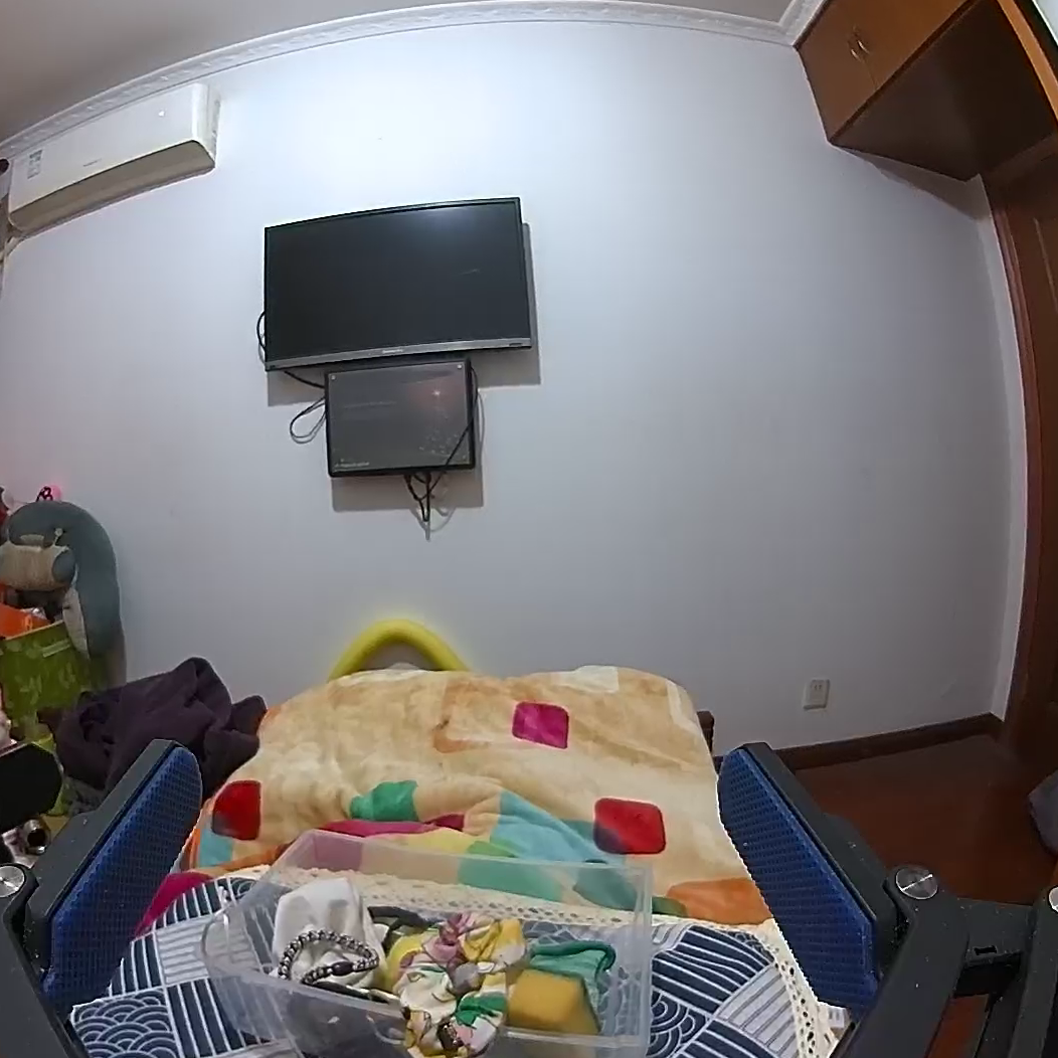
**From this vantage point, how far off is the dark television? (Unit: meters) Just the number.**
1.52

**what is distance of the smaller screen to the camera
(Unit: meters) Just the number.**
1.57

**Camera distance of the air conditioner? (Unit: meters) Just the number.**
1.43

